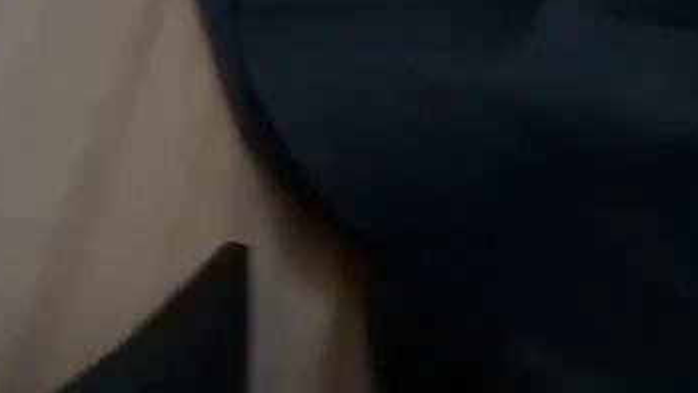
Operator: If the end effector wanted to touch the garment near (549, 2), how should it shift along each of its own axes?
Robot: To get to the garment near (549, 2): 5.1 centimetres to the right, 4.2 centimetres up and 4.6 centimetres forward.
